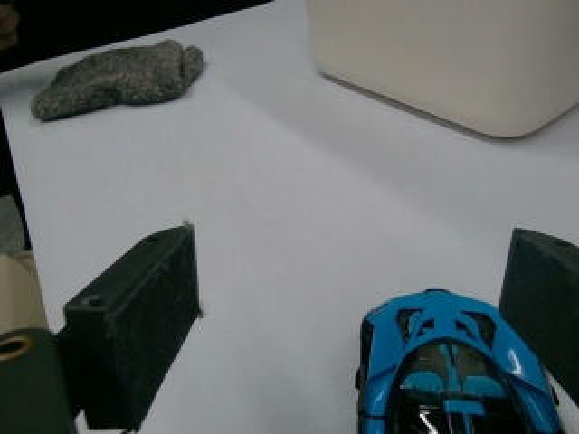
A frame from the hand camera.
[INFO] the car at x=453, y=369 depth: 0.134 m.
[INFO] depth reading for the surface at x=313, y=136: 0.323 m.
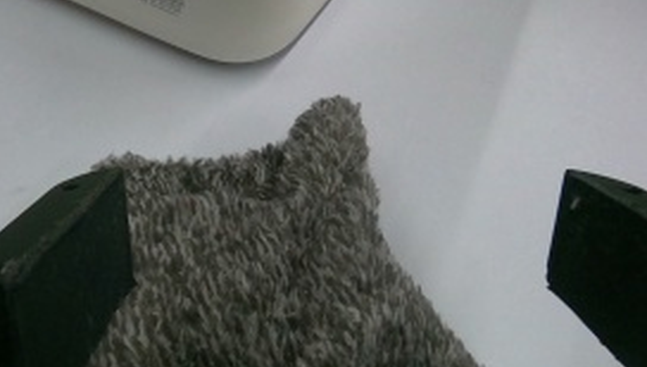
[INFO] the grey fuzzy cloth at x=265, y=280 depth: 0.120 m.
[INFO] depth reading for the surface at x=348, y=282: 0.125 m.
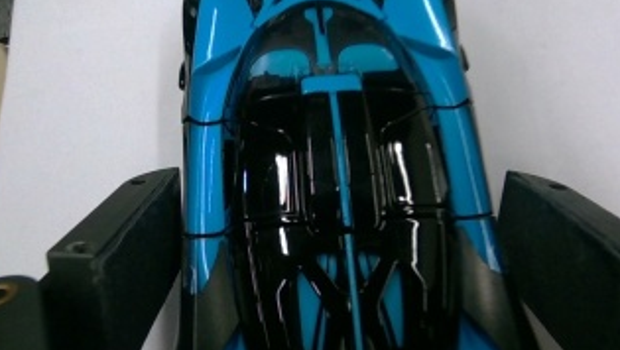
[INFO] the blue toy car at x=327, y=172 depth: 0.071 m.
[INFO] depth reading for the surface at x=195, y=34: 0.088 m.
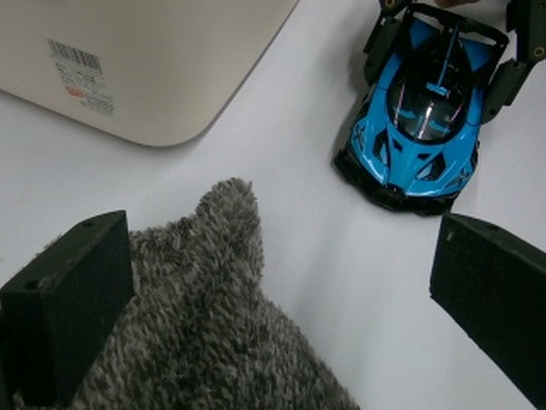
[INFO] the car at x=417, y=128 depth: 0.204 m.
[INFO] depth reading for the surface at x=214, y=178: 0.200 m.
